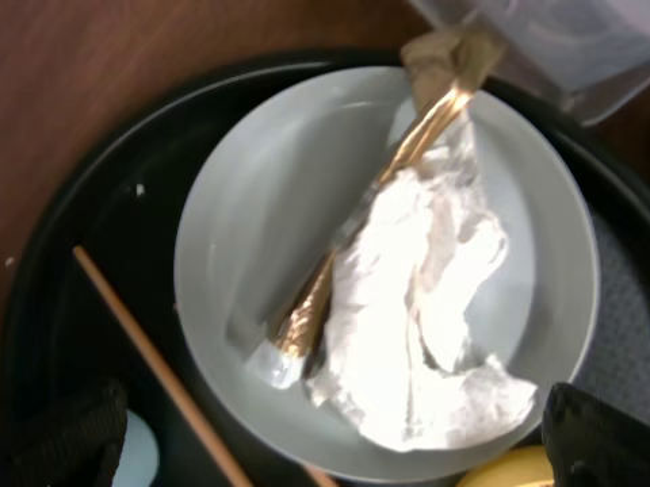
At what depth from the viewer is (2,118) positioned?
256 millimetres

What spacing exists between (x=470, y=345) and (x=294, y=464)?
0.114m

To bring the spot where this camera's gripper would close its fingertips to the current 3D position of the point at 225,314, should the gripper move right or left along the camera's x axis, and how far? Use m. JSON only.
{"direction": "left", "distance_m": 0.052}

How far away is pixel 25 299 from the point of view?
24.1cm

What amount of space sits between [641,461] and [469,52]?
0.135 m

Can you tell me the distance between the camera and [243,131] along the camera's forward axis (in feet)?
0.662

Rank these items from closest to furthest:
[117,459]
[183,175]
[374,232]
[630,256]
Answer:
1. [117,459]
2. [374,232]
3. [630,256]
4. [183,175]

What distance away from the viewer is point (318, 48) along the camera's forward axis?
196mm

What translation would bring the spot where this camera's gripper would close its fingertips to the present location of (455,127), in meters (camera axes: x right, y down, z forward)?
(0.048, -0.079, 0.071)

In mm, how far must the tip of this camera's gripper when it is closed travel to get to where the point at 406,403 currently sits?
101

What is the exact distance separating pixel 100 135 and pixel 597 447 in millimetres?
258

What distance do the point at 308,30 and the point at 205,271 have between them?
0.129 m

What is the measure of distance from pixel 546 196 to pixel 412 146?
0.074 metres

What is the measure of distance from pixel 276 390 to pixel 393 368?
75 millimetres

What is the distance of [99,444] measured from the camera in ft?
0.279

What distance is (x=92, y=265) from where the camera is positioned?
246 millimetres

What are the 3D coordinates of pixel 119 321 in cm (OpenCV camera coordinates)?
(-11.5, 4.4, 24.7)

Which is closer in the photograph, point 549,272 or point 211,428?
point 549,272

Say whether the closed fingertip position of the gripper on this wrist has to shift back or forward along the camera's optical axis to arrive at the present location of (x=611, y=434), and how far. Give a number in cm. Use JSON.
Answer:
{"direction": "back", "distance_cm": 2.4}

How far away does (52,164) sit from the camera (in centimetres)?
25.2

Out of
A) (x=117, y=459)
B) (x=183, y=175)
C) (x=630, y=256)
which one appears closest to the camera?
(x=117, y=459)

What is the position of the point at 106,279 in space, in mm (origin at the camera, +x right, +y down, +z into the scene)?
(-122, 20, 247)

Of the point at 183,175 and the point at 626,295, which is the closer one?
the point at 626,295

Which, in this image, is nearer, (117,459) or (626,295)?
(117,459)

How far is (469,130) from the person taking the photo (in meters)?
0.169

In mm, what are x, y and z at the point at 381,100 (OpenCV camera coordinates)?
(26, -65, 199)

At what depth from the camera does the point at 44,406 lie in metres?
0.258
